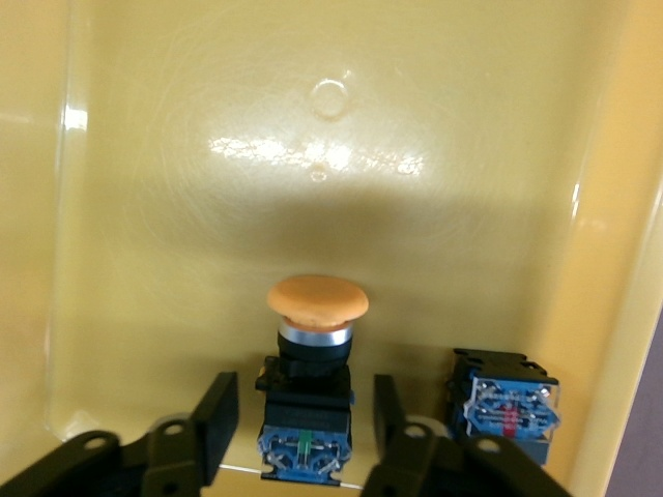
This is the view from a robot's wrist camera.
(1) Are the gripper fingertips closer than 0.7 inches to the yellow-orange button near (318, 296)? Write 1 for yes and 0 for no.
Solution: 0
